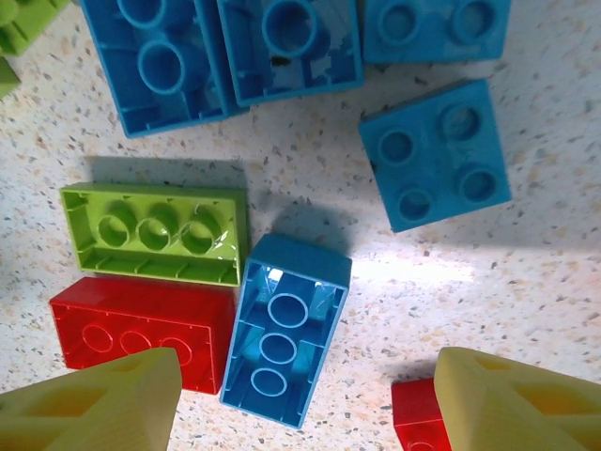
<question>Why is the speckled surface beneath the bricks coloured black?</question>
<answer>The speckled surface is not black; it is a pale, whitish colour.</answer>
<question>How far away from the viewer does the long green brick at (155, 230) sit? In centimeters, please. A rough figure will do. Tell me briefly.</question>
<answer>I'd estimate 13 centimetres.</answer>
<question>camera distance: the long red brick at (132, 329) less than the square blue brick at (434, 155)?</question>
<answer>no</answer>
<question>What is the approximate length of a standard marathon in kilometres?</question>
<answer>A standard marathon is approximately 42.2 kilometres long.</answer>
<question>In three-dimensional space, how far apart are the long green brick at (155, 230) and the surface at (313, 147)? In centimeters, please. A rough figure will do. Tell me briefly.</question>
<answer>roughly 6 centimetres</answer>
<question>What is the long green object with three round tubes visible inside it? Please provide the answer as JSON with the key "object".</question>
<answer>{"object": "toy building brick"}</answer>
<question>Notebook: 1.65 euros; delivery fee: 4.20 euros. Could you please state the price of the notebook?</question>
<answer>The notebook costs 1.65 euros.</answer>
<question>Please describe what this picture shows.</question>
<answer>The picture shows several plastic building bricks scattered on a speckled surface, with the two jaws of a gripper visible at the lower edge.</answer>
